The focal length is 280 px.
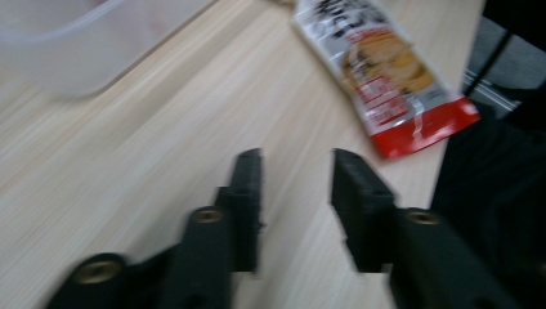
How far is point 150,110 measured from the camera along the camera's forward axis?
0.157 metres

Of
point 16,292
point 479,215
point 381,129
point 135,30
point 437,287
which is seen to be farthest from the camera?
point 479,215

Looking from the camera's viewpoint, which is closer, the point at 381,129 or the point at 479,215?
the point at 381,129

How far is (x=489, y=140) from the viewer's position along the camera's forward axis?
294 mm

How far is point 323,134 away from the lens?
175 mm

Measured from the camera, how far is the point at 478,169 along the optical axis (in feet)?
0.910

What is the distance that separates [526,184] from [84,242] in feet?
1.149

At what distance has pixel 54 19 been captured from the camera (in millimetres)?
164

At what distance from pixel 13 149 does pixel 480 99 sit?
1431mm

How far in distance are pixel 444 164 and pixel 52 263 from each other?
320 millimetres

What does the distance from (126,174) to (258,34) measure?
130 millimetres

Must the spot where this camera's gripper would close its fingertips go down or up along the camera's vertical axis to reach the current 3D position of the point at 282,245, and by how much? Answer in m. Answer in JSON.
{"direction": "down", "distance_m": 0.040}

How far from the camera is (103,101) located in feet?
0.504

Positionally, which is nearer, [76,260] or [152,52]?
[76,260]

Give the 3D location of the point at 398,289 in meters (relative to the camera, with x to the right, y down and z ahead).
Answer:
(0.031, 0.033, 0.068)

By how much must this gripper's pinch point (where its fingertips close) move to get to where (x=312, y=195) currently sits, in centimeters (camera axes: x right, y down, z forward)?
(1.2, 1.6, 4.5)

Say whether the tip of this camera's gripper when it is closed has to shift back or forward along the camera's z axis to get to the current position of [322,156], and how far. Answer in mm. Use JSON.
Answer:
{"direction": "forward", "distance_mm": 56}

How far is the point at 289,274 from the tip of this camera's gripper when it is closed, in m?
0.058

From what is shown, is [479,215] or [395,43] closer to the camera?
[395,43]

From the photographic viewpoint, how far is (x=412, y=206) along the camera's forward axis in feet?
0.550

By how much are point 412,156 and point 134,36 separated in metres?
0.180

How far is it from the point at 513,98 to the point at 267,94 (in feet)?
4.716

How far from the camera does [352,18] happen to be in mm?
195

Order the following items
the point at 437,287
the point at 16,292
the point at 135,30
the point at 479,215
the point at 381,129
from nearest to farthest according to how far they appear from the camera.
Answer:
the point at 437,287 → the point at 16,292 → the point at 135,30 → the point at 381,129 → the point at 479,215

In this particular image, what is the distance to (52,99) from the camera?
0.147 m

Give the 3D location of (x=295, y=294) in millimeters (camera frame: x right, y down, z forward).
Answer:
(11, 68, 134)

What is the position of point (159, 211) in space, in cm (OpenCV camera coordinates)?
(-5.5, 2.8, 13.6)
